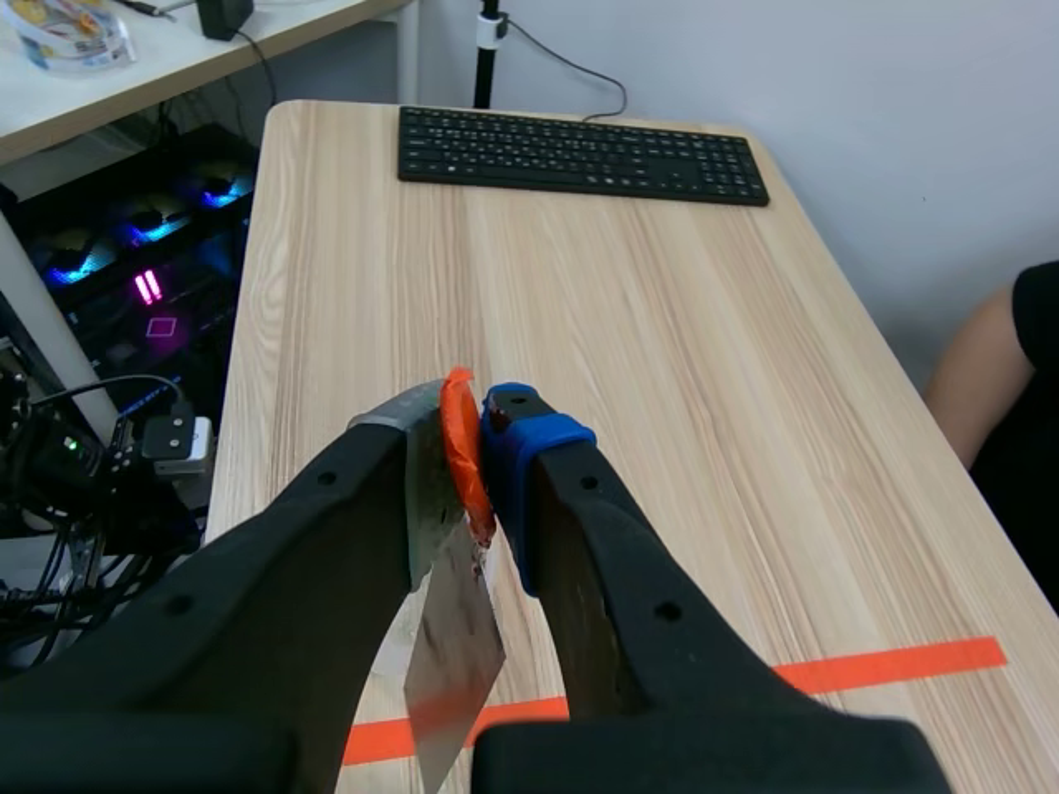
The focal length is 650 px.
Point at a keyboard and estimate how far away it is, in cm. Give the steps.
Pixel: (450, 148)
Endpoints: (399, 143), (759, 169)
Apparent size = √((759 − 399)² + (169 − 143)²) = 361 px
Actual size ≈ 40.8 cm
Depth = focal length × actual size ÷ apparent size = 650 × 40.8 ÷ 361 = 73.5 cm
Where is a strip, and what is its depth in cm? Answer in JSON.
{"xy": [384, 740], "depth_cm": 36.0}
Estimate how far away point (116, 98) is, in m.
0.677
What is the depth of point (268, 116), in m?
0.693
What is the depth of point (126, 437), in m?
0.494
